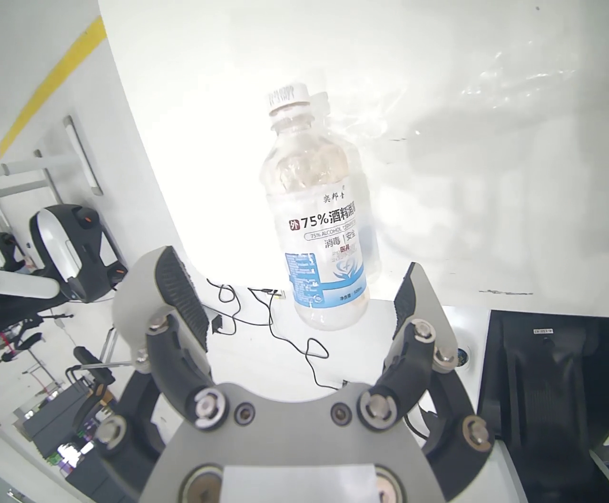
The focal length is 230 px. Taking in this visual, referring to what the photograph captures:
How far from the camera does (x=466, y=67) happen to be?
0.129 meters

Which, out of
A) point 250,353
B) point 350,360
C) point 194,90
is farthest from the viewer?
point 250,353

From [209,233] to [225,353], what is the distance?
1.503 metres

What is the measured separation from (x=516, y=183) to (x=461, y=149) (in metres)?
0.043

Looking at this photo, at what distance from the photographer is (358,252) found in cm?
17.4

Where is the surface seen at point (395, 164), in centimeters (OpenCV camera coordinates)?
(7.4, -6.8, 16.9)

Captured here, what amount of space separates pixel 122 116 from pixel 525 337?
1.787 m

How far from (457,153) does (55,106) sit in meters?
2.146

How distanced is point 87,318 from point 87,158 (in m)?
1.998

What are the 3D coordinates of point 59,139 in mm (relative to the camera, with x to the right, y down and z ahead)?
(-1589, -767, 1389)

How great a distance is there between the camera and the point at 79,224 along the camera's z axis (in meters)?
1.439

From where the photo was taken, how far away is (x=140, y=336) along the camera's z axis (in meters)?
0.084

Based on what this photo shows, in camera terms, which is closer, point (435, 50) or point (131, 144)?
point (435, 50)

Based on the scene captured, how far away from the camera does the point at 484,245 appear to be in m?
0.168

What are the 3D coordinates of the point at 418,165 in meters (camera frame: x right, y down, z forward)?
(0.090, -0.065, 0.164)

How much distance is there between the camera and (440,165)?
6.22 inches

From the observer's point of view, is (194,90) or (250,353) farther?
(250,353)

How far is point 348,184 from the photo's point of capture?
15.6 cm

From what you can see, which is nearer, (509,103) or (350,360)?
(509,103)

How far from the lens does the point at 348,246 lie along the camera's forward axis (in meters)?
0.163

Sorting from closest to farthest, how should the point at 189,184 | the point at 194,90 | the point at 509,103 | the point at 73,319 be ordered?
1. the point at 509,103
2. the point at 194,90
3. the point at 189,184
4. the point at 73,319

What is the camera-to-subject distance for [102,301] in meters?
2.055

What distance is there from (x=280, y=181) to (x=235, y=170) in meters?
0.097
